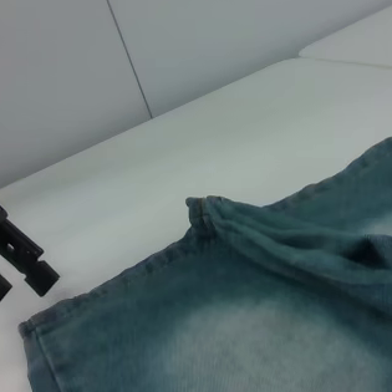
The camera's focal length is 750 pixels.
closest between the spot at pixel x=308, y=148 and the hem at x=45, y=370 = hem at x=45, y=370
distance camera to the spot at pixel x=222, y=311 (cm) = 46
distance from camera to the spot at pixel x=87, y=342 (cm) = 48
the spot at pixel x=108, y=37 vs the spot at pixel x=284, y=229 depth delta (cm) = 40
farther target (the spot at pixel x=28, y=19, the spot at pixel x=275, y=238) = spot at pixel x=28, y=19
